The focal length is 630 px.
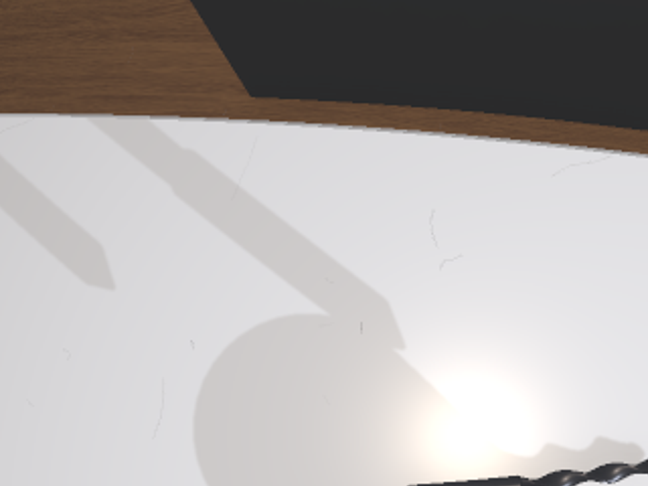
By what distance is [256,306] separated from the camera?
0.627 feet

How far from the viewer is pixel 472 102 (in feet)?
3.030

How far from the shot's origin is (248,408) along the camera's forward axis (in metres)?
0.185

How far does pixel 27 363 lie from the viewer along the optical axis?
20.1cm

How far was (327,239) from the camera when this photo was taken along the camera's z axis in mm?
192

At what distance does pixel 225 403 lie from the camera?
0.611 ft
